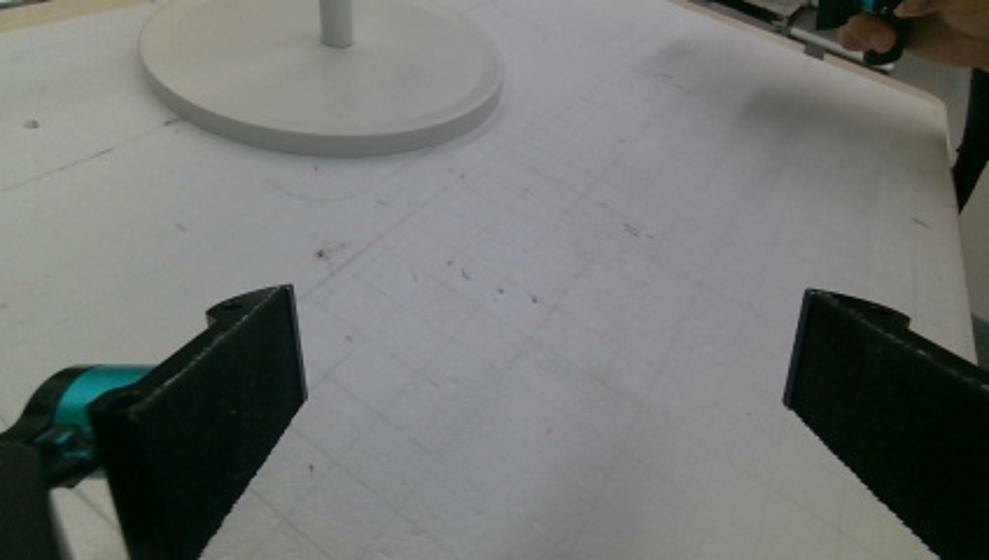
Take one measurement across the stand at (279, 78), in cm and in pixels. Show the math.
True span ≈ 19.8 cm
Edge pixels: (145, 78), (502, 78)
Span in pixels = 502 - 145 = 357 px
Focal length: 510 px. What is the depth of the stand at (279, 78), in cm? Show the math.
Depth = focal length * true span / span in pixels = 510 * 19.8 / 357 = 28.3 cm
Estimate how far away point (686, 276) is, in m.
0.241
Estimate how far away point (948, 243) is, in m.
0.304
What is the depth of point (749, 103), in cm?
39.5
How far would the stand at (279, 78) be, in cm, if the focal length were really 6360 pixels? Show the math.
Depth = focal length * true span / span in pixels = 6360 * 19.8 / 357 = 352.7 cm
